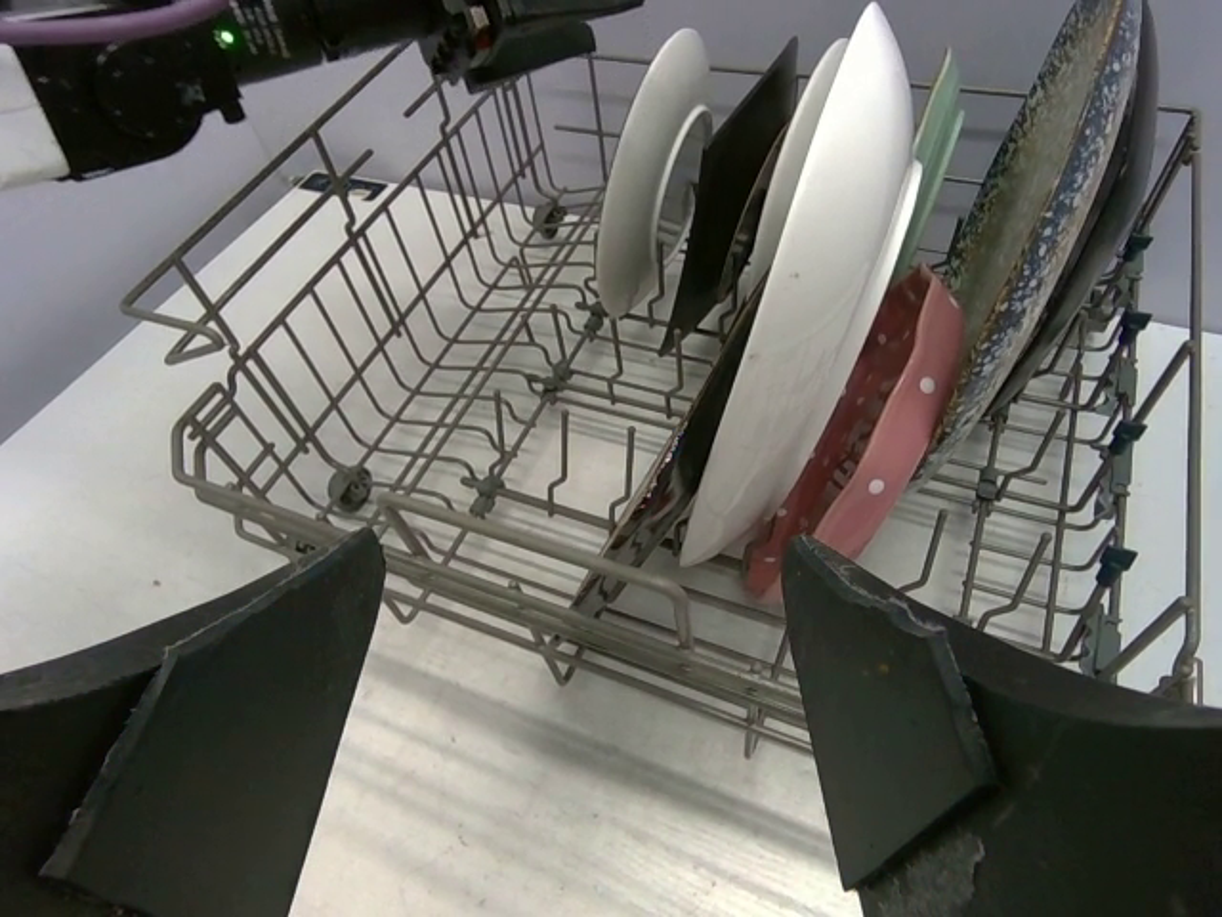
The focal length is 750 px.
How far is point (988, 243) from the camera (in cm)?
44.9
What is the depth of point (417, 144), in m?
0.77
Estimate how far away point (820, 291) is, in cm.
22.6
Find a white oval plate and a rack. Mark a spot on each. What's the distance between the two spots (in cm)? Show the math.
White oval plate: at (854, 186), depth ≈ 21.8 cm
Rack: at (443, 392), depth ≈ 59.0 cm
Difference across the image ≈ 20.5 cm
Depth difference = 59.0 - 21.8 = 37.2 cm
Total distance = √(difference across the image² + depth difference²) = √(20.5² + 37.2²) = 42.5 cm
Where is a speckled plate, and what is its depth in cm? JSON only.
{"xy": [1024, 180], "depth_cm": 41.7}
